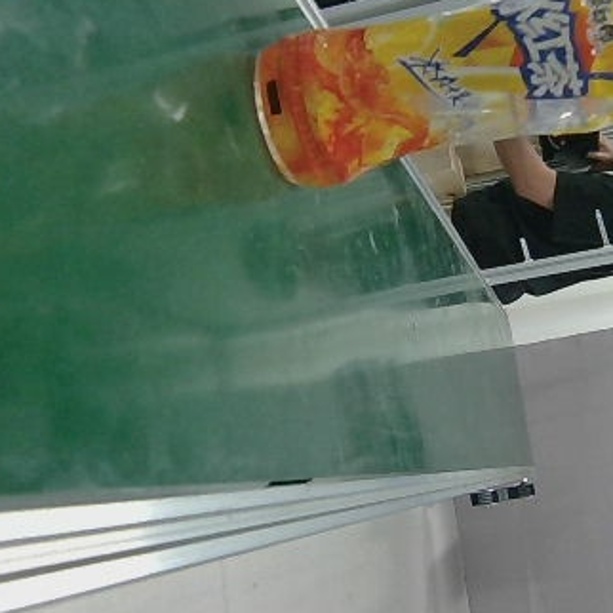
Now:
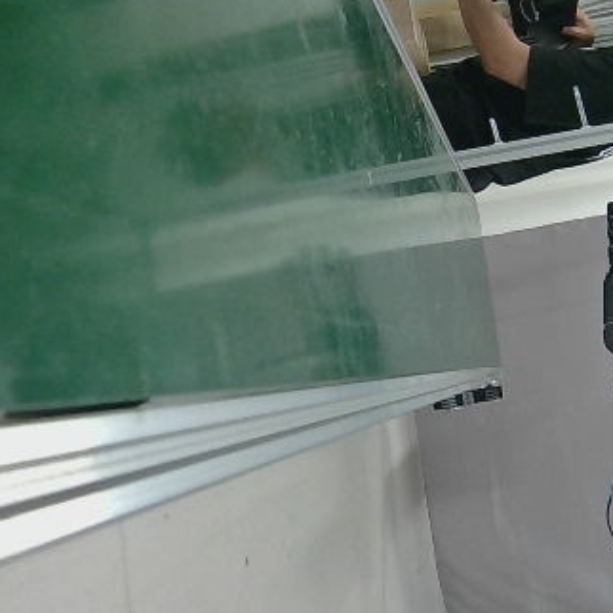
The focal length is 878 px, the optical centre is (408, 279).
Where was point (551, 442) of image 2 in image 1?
[581, 538]
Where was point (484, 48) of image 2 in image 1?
[515, 173]
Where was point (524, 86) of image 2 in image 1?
[552, 208]
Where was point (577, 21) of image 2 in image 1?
[600, 147]
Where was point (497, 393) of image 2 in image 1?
[529, 490]
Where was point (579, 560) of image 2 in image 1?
out of view
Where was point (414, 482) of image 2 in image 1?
[452, 575]
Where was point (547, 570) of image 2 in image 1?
out of view
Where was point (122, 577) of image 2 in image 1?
out of view
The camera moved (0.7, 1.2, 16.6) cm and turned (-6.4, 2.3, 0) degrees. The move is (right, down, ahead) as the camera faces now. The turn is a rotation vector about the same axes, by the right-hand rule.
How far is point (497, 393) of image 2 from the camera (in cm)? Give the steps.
Same point in image 1: (529, 490)
Lens distortion: small
With the camera's turn undone = (529, 490) rotated by (6.4, -2.3, 0) degrees = (491, 388)
Shift in x = 491 − 497 = -6 px, too small to triangulate
Estimated depth ≈ 141.8 cm
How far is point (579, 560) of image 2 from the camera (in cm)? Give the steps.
Same point in image 1: out of view, so can't triangulate
Estimated depth ≈ 165.3 cm
